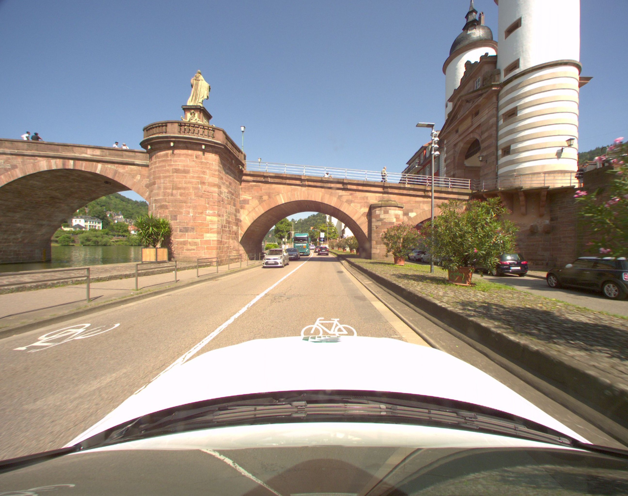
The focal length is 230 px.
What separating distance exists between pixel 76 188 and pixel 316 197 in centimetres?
2714

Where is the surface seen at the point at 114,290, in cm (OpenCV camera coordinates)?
(-663, 141, 765)

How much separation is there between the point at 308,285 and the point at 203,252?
10.3 meters

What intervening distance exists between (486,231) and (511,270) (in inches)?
399

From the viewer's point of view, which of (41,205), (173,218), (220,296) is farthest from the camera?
(41,205)

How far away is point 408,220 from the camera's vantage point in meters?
20.6

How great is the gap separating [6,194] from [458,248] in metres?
37.9

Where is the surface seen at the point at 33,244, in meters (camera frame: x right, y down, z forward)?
(-34.20, -0.31, 28.18)

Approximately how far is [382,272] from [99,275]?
1145 centimetres

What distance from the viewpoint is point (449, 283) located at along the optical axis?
726 cm

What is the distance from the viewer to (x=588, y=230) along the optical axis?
2.77 meters

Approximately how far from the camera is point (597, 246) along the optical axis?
2.89 m

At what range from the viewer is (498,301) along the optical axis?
16.3 feet

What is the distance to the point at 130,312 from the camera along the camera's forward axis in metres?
5.73

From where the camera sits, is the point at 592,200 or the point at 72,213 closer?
the point at 592,200

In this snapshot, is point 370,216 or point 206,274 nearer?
point 206,274

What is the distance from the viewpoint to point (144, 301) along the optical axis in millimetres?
6902

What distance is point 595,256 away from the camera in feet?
9.63

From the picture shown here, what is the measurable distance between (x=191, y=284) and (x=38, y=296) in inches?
163

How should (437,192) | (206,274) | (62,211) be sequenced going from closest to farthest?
(206,274) < (437,192) < (62,211)

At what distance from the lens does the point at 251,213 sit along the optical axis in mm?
21196

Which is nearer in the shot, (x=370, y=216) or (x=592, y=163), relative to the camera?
(x=592, y=163)

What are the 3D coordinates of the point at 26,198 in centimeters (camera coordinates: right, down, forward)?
(-3009, -485, 2423)
